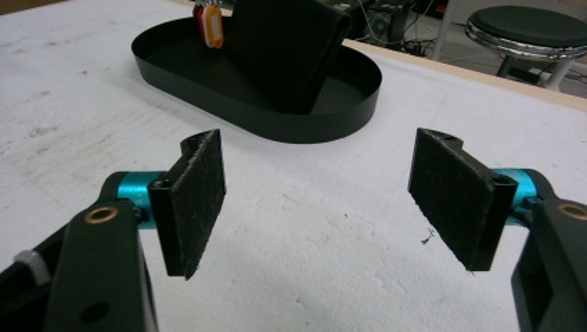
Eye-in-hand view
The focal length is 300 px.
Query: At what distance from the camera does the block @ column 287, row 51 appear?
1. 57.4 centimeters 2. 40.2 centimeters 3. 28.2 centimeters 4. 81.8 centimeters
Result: 3.
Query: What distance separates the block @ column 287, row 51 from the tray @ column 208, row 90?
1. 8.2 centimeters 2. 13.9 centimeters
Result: 1.
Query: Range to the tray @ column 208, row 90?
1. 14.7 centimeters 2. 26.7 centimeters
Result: 2.
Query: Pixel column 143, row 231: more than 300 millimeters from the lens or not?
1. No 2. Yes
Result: 1.
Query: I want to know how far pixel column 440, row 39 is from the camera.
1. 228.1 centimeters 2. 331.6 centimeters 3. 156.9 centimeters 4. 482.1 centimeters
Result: 3.
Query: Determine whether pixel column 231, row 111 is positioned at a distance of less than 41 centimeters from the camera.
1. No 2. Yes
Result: 2.
